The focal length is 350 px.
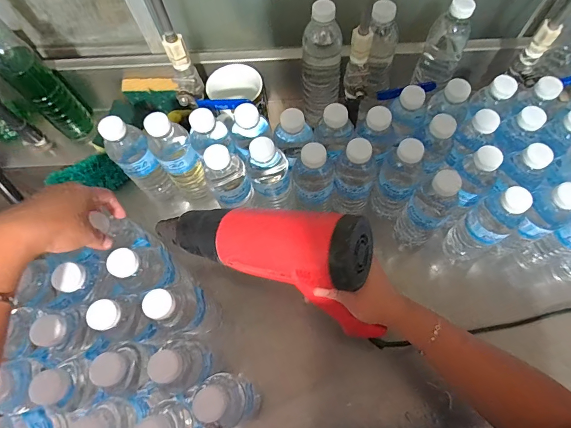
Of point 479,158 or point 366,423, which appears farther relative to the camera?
point 366,423

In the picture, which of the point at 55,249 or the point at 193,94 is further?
the point at 193,94

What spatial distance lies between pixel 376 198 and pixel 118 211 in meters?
0.360

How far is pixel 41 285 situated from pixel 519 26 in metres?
0.815

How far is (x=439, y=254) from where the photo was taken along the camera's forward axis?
550 mm

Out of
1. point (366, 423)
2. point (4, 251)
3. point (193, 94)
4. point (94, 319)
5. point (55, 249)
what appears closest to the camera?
point (4, 251)

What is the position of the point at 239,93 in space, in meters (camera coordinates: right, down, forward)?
(-0.079, -0.214, 0.642)

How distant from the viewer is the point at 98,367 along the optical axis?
0.357m

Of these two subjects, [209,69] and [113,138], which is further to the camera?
[209,69]

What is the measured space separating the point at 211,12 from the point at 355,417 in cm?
67.3

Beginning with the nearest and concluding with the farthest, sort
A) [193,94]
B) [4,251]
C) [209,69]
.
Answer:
1. [4,251]
2. [193,94]
3. [209,69]

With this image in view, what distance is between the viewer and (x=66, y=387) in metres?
0.365

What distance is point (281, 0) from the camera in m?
0.617

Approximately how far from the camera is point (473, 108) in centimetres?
48.6

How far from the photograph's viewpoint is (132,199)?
24.20 inches

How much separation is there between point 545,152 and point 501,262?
0.194 m

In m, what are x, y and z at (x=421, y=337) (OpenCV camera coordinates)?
(0.149, 0.136, 0.375)

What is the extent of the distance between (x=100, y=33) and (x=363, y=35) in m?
0.532

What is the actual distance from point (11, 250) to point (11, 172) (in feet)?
1.658

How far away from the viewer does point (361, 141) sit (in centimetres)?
43.6

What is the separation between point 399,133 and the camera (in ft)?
1.615

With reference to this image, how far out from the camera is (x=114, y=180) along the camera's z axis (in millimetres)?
611

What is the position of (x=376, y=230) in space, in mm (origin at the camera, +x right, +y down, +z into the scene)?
(149, 27, 566)
